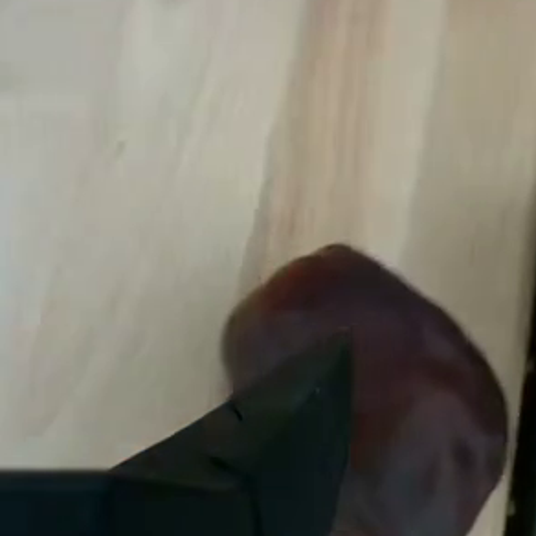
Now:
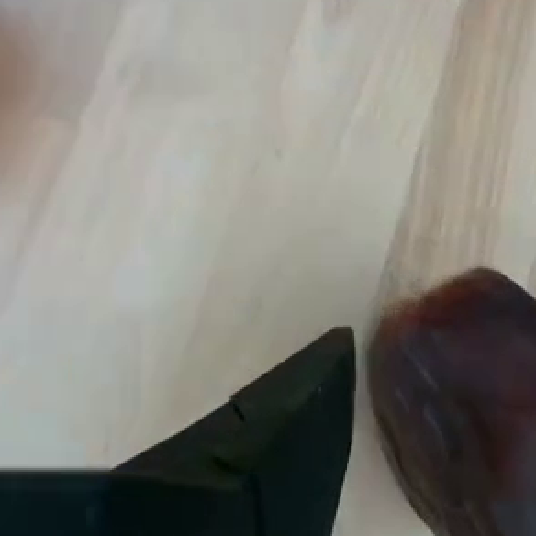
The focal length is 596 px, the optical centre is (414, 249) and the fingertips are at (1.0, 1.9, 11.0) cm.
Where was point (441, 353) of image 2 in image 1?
[292, 333]
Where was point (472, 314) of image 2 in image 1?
[324, 293]
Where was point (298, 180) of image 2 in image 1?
[143, 171]
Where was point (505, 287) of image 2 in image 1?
[359, 262]
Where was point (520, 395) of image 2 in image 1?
[380, 369]
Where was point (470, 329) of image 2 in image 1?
[324, 308]
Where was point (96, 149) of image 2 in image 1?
out of view
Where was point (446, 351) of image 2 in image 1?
[298, 332]
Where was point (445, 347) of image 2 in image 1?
[297, 328]
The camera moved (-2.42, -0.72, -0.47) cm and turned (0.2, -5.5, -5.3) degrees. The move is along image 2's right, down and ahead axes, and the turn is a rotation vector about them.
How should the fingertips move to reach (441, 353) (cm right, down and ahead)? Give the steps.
Match in image 1: (292, 333)
Lens distortion: small
Without the rotation = (292, 333) rotated by (-0.2, 5.5, 5.3) degrees = (343, 325)
Disparity in x = 343 − 441 = -98 px
Pixels from centre = 343 − 414 = -71 px
Depth = (focal length × move right − pixels from centre × move ahead) / disparity = (596 × (-2.42) − (-71) × (-0.47)) / (-98) = (-1442.32 − 33.37) / (-98) = -1475.69 / (-98) = 15.1 cm
Right of the camera = (x − centre x) × depth / focal length = (441 − 414) × 15.1 / 596 = 0.7 cm
Down from the camera = (y − centre y) × depth / focal length = (353 − 249) × 15.1 / 596 = 2.6 cm
Offset = (right, down, depth) − fingertips = (0.7, 2.6, 15.1) − (1.0, 1.9, 11.0) = (-0.3, 0.7, 4.1) cm
If I closed now, would that point be between the fingertips? no
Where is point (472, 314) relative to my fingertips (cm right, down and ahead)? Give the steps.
Match in image 1: (324, 293)
Lens distortion: small
Without the rotation = (324, 293) rotated by (-0.2, 5.5, 5.3) degrees = (378, 289)
Disparity in x = 378 − 472 = -94 px
Pixels from centre = 378 − 414 = -36 px
Depth = (focal length × move right − pixels from centre × move ahead) / disparity = (596 × (-2.42) − (-36) × (-0.47)) / (-94) = (-1442.32 − 16.92) / (-94) = -1459.24 / (-94) = 15.5 cm
Right of the camera = (x − centre x) × depth / focal length = (472 − 414) × 15.5 / 596 = 1.5 cm
Down from the camera = (y − centre y) × depth / focal length = (314 − 249) × 15.5 / 596 = 1.7 cm
Offset = (right, down, depth) − fingertips = (1.5, 1.7, 15.5) − (1.0, 1.9, 11.0) = (0.5, -0.2, 4.5) cm
If I closed now, would that point be between the fingertips? no
